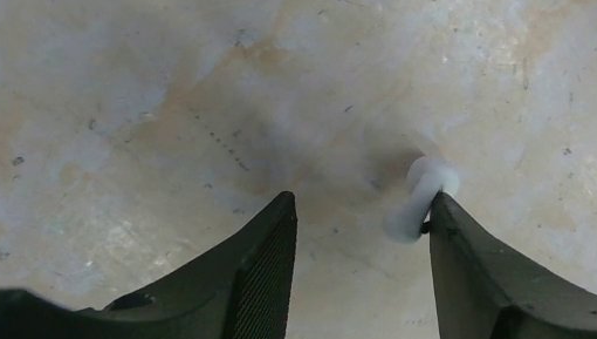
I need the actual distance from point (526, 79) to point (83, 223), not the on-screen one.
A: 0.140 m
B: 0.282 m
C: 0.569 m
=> A
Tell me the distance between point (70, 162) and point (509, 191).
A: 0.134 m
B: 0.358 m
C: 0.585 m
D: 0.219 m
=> A
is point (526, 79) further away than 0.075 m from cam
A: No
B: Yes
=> B
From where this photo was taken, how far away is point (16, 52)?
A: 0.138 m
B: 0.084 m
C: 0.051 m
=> A
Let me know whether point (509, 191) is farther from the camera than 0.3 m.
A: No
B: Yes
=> A
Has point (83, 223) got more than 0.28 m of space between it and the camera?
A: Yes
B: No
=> B
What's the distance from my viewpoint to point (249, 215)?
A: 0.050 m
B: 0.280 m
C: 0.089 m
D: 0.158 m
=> D
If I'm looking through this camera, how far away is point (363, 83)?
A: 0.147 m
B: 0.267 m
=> A
